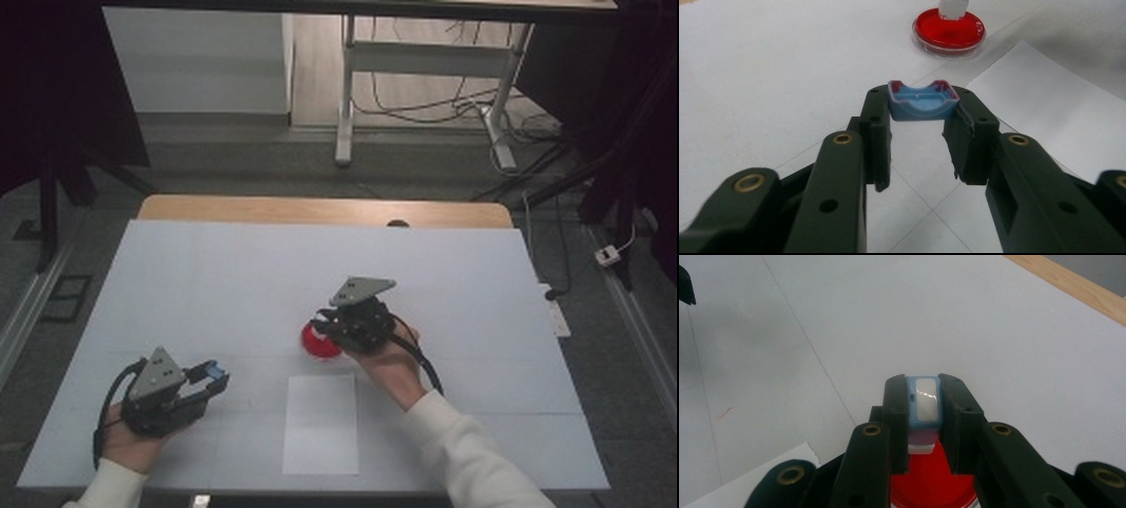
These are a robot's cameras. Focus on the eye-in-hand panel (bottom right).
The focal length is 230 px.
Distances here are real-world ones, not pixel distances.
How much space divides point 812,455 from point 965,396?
12.2 cm

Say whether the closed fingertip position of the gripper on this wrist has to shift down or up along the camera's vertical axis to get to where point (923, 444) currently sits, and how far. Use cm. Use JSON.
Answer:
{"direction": "down", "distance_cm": 2.5}

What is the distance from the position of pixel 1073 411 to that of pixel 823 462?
200 millimetres

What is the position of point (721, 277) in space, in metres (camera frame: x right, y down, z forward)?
(-0.215, -0.124, 0.272)

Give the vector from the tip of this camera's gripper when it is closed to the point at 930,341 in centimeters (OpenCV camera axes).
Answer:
(1.9, -4.5, 11.3)

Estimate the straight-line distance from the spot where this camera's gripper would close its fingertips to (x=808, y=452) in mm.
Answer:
98

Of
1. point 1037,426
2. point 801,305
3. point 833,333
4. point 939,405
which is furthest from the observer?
point 801,305

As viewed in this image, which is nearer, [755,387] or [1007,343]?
[755,387]

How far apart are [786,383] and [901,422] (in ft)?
0.495

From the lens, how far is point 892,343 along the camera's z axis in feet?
0.732

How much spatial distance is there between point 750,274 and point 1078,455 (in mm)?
381

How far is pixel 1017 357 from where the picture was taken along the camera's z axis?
0.218m

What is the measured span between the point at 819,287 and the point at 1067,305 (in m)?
0.292

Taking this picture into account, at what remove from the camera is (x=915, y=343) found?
22.4cm

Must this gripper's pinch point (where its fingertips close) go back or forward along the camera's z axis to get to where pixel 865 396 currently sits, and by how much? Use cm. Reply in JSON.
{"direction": "forward", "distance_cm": 7.6}

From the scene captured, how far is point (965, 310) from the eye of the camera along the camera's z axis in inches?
10.04

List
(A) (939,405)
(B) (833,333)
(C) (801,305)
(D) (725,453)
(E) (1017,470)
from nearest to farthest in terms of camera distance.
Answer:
(E) (1017,470) → (A) (939,405) → (D) (725,453) → (B) (833,333) → (C) (801,305)

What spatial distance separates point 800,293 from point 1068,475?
11.23 inches

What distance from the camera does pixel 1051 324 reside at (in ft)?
0.808

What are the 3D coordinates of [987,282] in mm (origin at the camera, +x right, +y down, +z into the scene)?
(108, -124, 288)

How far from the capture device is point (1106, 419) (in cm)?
18.3

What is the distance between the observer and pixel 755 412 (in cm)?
17.6

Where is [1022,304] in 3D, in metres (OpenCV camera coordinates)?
(0.140, -0.090, 0.265)

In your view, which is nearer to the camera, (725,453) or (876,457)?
(876,457)

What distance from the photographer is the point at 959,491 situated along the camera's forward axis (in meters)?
0.137

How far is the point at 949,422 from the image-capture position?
0.084 meters

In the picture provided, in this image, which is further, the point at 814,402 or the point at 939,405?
the point at 814,402
